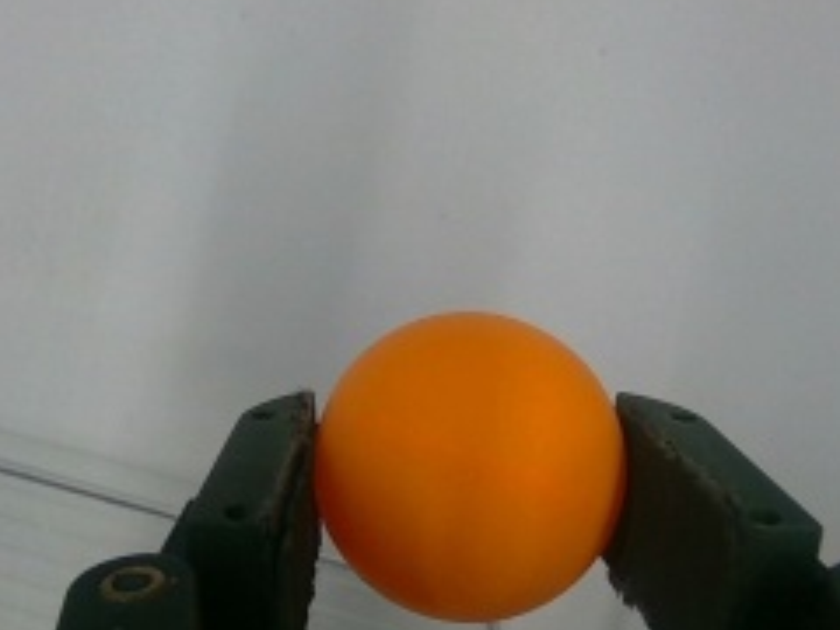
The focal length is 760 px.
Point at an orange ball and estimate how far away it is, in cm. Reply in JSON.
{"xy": [467, 432], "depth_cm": 7.4}
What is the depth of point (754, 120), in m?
0.231
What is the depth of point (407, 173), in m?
0.252
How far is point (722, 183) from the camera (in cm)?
23.3
